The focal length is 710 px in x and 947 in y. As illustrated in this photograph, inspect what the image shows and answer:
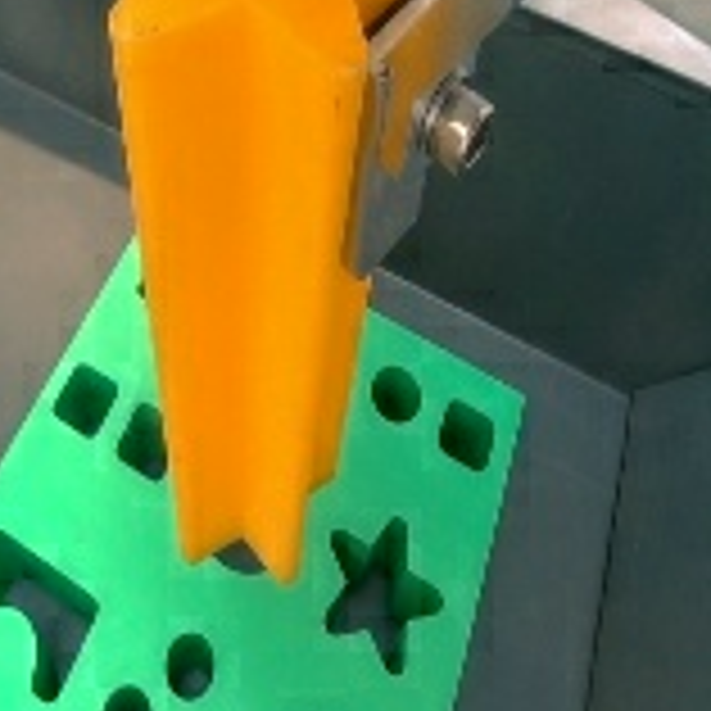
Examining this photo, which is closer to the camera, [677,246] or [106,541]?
[106,541]

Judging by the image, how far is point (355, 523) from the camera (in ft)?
1.16

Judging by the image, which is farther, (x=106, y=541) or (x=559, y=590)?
(x=559, y=590)

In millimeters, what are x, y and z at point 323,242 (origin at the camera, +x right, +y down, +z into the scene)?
(-6, -15, 126)

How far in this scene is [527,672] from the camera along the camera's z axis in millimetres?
389

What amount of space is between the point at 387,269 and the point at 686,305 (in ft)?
0.57

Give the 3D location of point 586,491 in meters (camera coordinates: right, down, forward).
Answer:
(0.133, 0.059, 0.438)

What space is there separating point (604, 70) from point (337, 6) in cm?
29.5

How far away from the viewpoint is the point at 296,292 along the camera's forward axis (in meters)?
0.14

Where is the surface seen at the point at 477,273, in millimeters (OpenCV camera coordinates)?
(76, -39, 459)

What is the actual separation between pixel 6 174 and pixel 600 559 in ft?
1.39

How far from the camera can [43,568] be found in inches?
12.92

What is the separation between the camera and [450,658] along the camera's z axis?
0.34 m

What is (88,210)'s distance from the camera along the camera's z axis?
465 mm

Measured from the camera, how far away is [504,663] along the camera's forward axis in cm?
38.9

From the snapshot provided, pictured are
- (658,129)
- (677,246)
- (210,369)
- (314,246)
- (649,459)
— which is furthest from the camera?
(649,459)

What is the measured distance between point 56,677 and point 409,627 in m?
0.17

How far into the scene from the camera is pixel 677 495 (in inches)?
16.15

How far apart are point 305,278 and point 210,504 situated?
0.07 metres

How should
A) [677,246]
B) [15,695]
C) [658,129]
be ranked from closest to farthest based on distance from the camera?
[15,695] < [658,129] < [677,246]

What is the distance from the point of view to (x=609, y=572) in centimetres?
41.4

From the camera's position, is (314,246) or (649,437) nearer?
(314,246)

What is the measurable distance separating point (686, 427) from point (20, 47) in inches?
19.01
